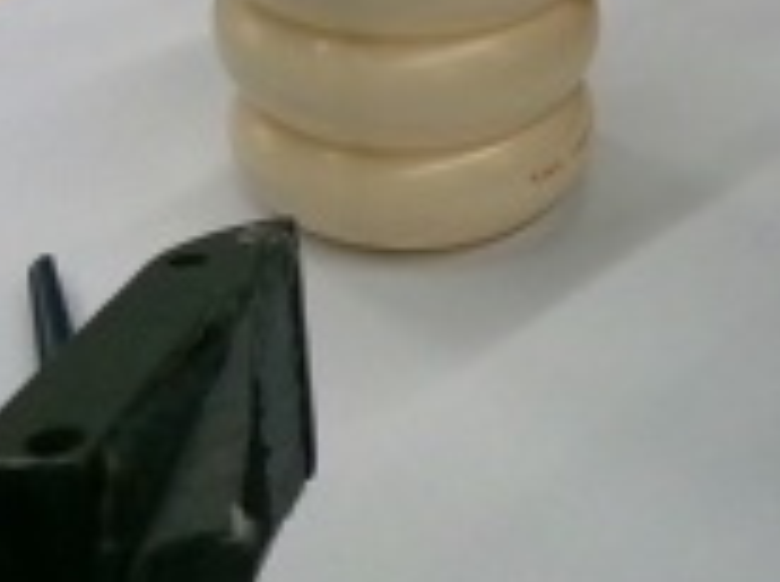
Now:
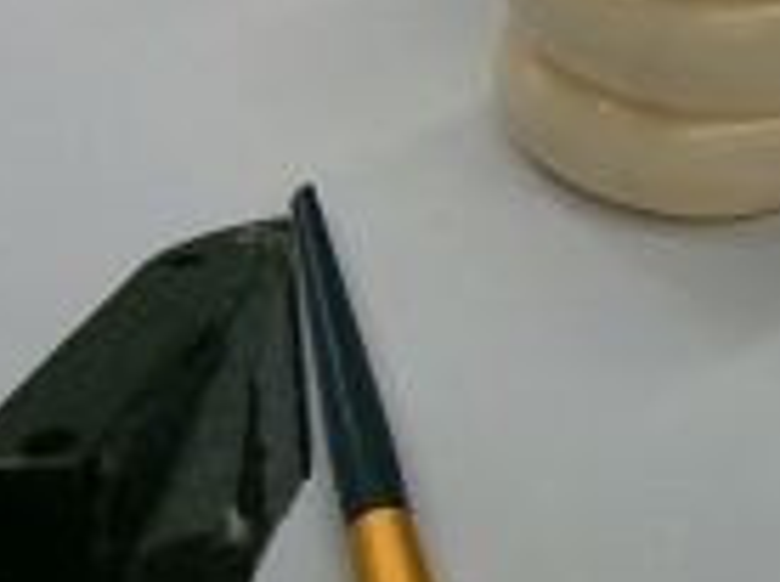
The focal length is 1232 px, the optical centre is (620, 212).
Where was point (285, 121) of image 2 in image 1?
[37, 196]
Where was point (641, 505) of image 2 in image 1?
[362, 513]
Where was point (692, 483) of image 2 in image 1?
[412, 487]
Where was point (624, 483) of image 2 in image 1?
[348, 495]
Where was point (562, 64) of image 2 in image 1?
[281, 119]
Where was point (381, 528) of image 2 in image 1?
hidden
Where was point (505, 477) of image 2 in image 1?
hidden
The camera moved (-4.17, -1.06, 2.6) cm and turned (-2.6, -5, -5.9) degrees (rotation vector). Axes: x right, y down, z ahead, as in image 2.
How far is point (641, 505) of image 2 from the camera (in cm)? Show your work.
Match in image 1: (362, 513)
Lens distortion: small
With the camera's turn undone = (362, 513) rotated by (2.6, 5, 5.9) degrees = (448, 428)
Parallax in x = 448 - 641 = -193 px
Pixels from centre = 448 - 620 = -172 px
Depth = (focal length * move right - pixels from centre * move ahead) / parallax = (1232 * (-4.17) - (-172) * 2.6) / (-193) = (-5137.44 - (-447.2)) / (-193) = -4690.24 / (-193) = 24.3 cm
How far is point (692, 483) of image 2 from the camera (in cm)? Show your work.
Match in image 1: (412, 487)
Lens distortion: small
With the camera's turn undone = (412, 487) rotated by (2.6, 5, 5.9) degrees = (499, 409)
Parallax in x = 499 - 692 = -193 px
Pixels from centre = 499 - 620 = -121 px
Depth = (focal length * move right - pixels from centre * move ahead) / parallax = (1232 * (-4.17) - (-121) * 2.6) / (-193) = (-5137.44 - (-314.6)) / (-193) = -4822.84 / (-193) = 25.0 cm
